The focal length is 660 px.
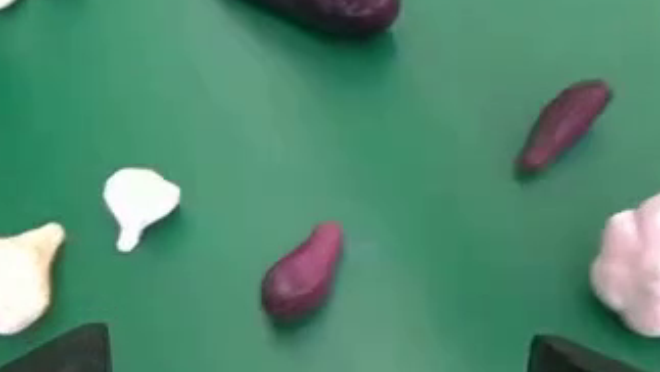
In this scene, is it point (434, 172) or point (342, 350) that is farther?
point (434, 172)

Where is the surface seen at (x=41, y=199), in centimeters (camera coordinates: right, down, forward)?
(-15.5, 0.7, 34.3)

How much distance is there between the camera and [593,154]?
1.116 feet

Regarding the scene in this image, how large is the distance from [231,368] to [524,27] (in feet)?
0.84

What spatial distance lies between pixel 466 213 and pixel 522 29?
13.2 centimetres

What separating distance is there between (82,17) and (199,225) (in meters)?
0.19

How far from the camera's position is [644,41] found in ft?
1.26

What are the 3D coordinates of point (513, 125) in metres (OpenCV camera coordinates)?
(0.093, -0.030, 0.354)

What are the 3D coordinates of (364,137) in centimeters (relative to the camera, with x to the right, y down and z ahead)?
(1.7, -2.5, 35.5)

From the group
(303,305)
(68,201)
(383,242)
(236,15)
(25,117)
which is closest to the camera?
(303,305)

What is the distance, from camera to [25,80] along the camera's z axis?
399 millimetres

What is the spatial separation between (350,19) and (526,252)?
161mm

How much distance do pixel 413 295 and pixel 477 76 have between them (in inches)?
5.49

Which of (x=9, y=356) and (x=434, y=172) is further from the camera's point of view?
(x=434, y=172)

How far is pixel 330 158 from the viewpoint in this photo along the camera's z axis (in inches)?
13.70

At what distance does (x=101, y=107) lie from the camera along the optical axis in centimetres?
38.1

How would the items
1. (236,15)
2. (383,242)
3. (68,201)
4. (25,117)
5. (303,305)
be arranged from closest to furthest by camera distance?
(303,305)
(383,242)
(68,201)
(25,117)
(236,15)

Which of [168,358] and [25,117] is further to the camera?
[25,117]

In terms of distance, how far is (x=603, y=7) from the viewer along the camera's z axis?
0.40 m

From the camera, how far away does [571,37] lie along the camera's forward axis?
390 millimetres

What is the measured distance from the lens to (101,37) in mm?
419

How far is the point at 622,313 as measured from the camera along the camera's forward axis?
276 millimetres
